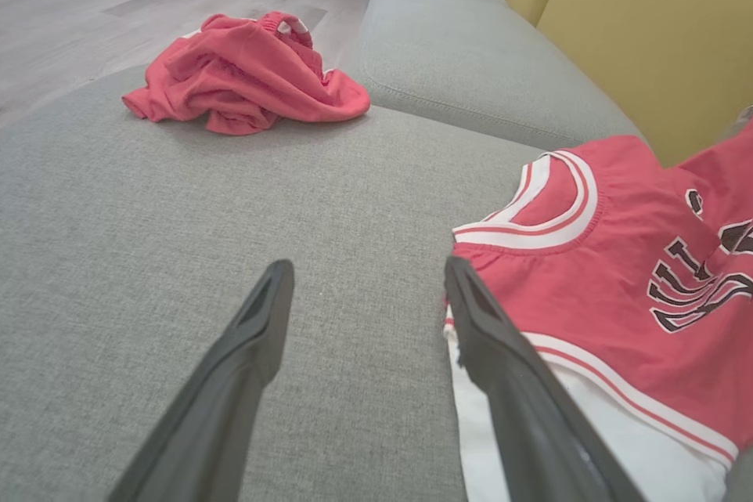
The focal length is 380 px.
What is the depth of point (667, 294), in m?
0.246
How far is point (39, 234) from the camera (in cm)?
19.7
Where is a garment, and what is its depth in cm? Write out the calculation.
Location: (239, 70)
Edge pixels: (242, 18), (247, 133)
Span in pixels = sqrt((247 - 242)^2 + (133 - 18)^2) = 115 px
Physical span: about 8.0 cm
Distance from the camera = focal length * physical span / span in pixels = 380 * 8.0 / 115 = 26.4 cm
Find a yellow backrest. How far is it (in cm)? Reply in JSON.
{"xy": [685, 19], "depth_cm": 70.7}
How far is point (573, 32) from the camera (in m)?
1.120
